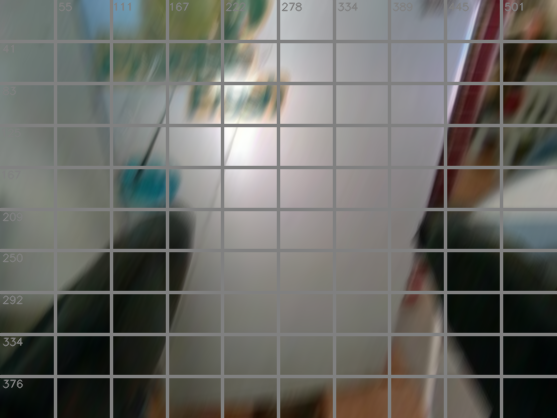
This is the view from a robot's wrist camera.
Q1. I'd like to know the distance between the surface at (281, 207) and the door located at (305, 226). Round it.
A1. 5 cm.

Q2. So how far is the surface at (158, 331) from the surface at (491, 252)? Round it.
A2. 7 cm.

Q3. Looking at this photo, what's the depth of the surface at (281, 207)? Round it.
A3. 50 cm.

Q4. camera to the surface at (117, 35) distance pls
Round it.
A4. 36 cm.

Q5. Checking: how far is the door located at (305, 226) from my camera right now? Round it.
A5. 52 cm.

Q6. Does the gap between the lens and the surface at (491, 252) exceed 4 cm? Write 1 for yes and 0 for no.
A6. 1

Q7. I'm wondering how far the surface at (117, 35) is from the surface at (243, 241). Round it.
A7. 30 cm.

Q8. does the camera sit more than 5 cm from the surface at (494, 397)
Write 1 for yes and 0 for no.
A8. 1

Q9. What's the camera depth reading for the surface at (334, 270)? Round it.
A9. 58 cm.

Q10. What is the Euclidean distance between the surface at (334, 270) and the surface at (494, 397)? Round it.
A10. 51 cm.

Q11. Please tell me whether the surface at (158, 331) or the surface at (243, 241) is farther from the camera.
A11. The surface at (243, 241).

